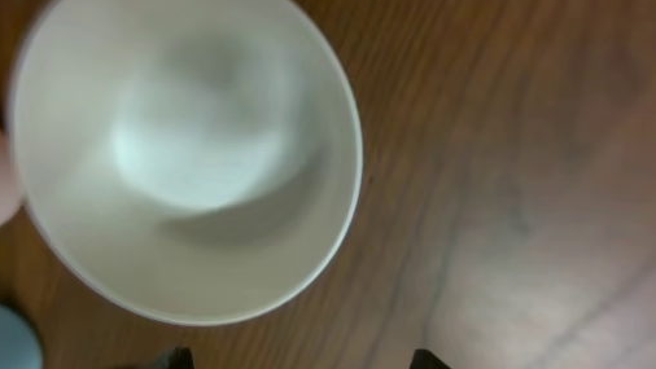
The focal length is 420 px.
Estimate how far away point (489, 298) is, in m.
0.180
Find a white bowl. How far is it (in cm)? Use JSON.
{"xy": [186, 122], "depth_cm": 17.8}
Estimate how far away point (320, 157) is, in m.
0.174
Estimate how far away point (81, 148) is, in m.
0.165
